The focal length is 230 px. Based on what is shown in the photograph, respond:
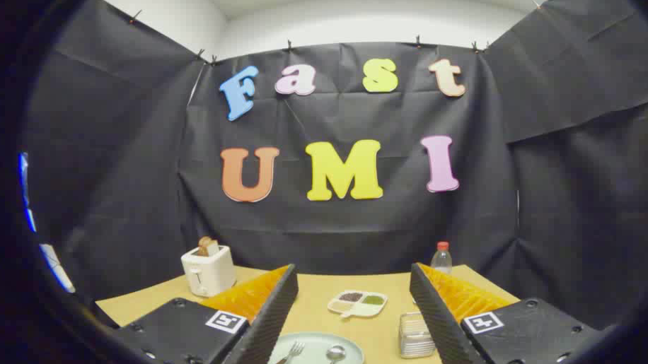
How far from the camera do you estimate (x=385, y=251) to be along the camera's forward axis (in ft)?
3.214

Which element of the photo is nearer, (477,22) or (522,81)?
(522,81)

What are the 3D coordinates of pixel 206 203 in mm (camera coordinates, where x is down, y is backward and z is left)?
(131, -1054, 606)

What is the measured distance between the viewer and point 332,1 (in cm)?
127.7

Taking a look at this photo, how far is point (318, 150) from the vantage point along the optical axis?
1057 millimetres

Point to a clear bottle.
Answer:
(442, 259)

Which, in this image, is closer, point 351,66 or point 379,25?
point 351,66

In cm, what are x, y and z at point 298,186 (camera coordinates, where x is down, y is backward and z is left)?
(2.3, -105.3, 12.0)

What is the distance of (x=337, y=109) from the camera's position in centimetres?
105.2

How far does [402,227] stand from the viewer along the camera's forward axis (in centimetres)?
97.9

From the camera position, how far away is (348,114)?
3.429 ft

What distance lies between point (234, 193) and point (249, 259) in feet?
1.233

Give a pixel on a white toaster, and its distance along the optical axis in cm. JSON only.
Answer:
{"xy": [208, 269], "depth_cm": 55.4}

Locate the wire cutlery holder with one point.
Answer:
(415, 333)

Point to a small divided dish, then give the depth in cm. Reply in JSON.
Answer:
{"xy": [357, 304], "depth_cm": 55.8}

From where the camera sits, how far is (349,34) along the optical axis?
1.197m

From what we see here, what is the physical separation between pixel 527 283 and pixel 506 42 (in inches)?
57.42

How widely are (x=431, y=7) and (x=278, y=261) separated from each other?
224.8 cm

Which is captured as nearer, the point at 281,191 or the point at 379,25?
the point at 281,191

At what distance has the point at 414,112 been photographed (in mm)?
1005

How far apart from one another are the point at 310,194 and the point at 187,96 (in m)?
0.998
